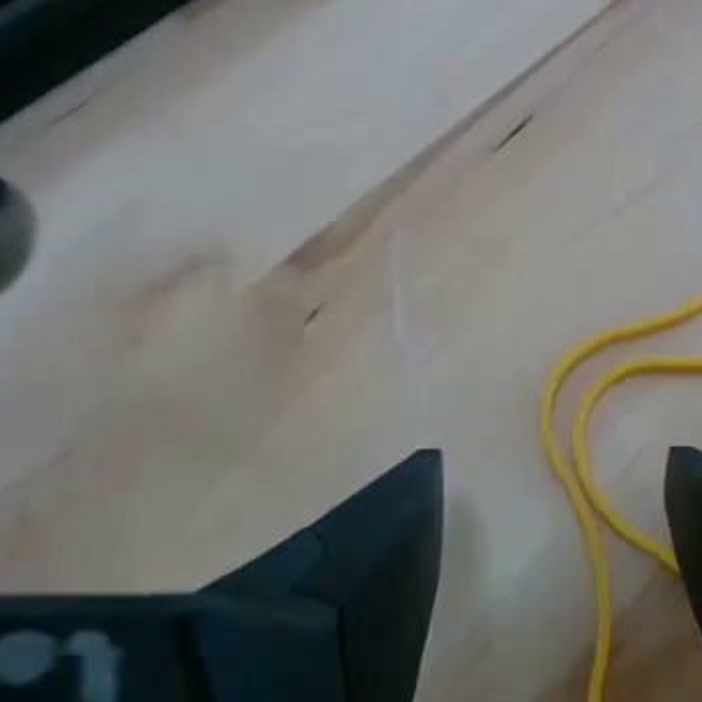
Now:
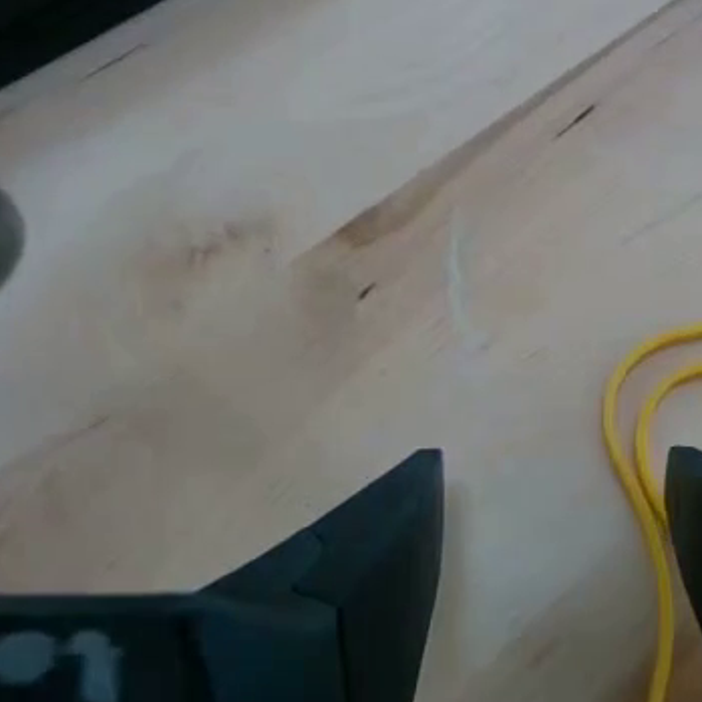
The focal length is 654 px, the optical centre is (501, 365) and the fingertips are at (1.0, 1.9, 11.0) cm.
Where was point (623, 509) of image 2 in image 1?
[564, 507]
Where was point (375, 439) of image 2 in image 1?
[333, 450]
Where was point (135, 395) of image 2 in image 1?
[108, 420]
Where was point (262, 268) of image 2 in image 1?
[218, 298]
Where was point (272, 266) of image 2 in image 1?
[227, 295]
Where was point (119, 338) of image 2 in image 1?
[91, 369]
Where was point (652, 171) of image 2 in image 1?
[586, 178]
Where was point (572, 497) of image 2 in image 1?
[513, 496]
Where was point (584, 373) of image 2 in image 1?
[522, 376]
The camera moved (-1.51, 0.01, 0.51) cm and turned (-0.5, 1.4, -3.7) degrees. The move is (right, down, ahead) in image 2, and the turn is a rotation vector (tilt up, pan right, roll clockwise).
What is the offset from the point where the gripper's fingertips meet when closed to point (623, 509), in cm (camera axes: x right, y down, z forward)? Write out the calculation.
Same point in image 1: (564, 507)
Lens distortion: small
Without the rotation = (564, 507) rotated by (0.5, -1.4, 3.7) degrees = (539, 504)
Disparity in x = 539 - 623 = -84 px
Pixels from centre = 539 - 501 = 38 px
Depth = (focal length * move right - pixels from centre * move ahead) / disparity = (654 * (-1.51) - 38 * 0.51) / (-84) = (-987.54 - 19.38) / (-84) = -1006.92 / (-84) = 12.0 cm
Right of the camera = (x - centre x) * depth / focal length = (623 - 501) * 12.0 / 654 = 2.2 cm
Down from the camera = (y - centre y) * depth / focal length = (509 - 365) * 12.0 / 654 = 2.6 cm
Offset = (right, down, depth) - fingertips = (2.2, 2.6, 12.0) - (1.0, 1.9, 11.0) = (1.2, 0.7, 1.0) cm
Between the fingers? maybe
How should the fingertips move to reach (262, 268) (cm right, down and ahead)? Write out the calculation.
Same point in image 1: (218, 298)
Lens distortion: small
Without the rotation = (218, 298) rotated by (0.5, -1.4, 3.7) degrees = (204, 273)
Disparity in x = 204 - 262 = -58 px
Pixels from centre = 204 - 501 = -297 px
Depth = (focal length * move right - pixels from centre * move ahead) / disparity = (654 * (-1.51) - (-297) * 0.51) / (-58) = (-987.54 - (-151.47)) / (-58) = -836.07 / (-58) = 14.4 cm
Right of the camera = (x - centre x) * depth / focal length = (262 - 501) * 14.4 / 654 = -5.3 cm
Down from the camera = (y - centre y) * depth / focal length = (268 - 365) * 14.4 / 654 = -2.1 cm
Offset = (right, down, depth) - fingertips = (-5.3, -2.1, 14.4) - (1.0, 1.9, 11.0) = (-6.3, -4.0, 3.4) cm
Between the fingers? no
